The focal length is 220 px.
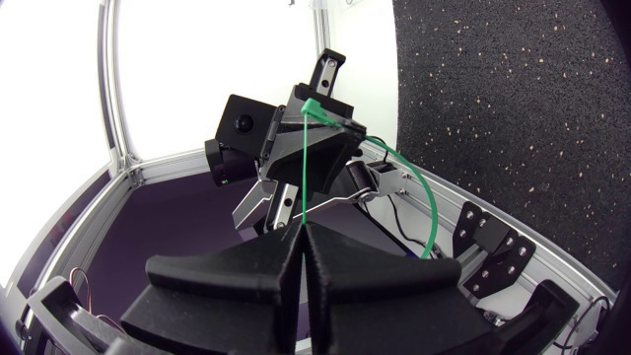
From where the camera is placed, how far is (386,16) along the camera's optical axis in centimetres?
41.3

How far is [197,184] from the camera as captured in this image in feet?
8.500

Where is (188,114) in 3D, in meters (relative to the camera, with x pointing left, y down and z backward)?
(0.389, -0.170, -0.657)

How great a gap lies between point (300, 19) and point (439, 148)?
0.630 meters

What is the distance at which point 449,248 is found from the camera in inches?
15.11

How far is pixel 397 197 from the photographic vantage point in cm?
54.0

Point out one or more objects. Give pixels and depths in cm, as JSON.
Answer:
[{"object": "strap", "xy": [305, 148], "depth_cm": 11.4}]

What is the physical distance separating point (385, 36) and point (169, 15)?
2.196ft

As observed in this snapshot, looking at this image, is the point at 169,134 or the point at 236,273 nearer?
the point at 236,273

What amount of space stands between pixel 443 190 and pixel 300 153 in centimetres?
34.8

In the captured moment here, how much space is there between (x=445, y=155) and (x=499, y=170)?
4.72 inches

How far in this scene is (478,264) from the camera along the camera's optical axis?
0.210 metres

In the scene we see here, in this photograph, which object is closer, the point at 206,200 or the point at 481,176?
the point at 481,176

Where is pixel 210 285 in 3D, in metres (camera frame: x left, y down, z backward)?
(0.018, 0.023, -0.036)

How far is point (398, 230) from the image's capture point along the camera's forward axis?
0.551 m

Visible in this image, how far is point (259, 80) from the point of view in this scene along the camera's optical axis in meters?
0.703

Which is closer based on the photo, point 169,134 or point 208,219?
point 169,134

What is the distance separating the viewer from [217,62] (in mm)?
633
